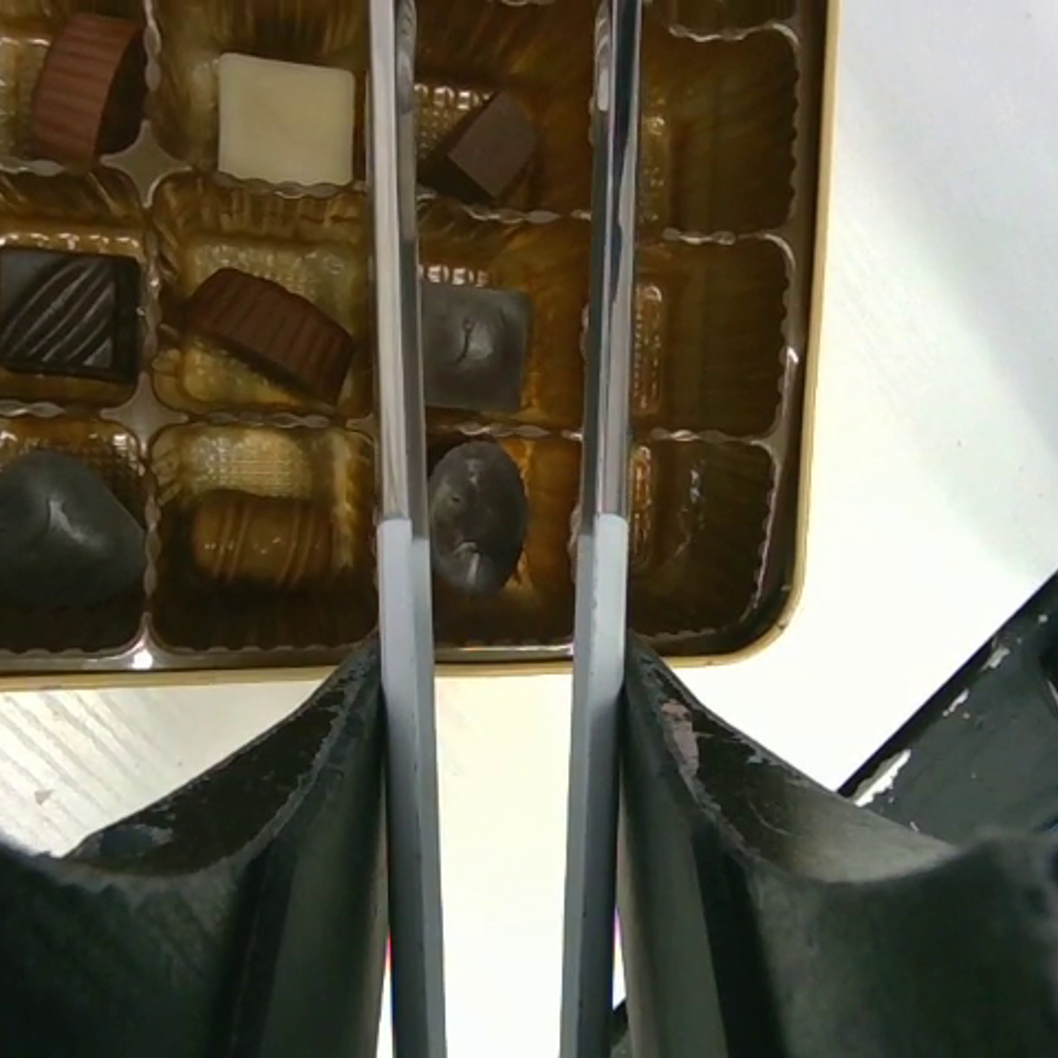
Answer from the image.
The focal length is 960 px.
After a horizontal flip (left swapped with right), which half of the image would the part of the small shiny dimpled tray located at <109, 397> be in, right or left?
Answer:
right
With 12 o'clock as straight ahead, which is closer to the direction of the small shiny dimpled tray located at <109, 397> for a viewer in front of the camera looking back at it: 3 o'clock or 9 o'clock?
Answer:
3 o'clock
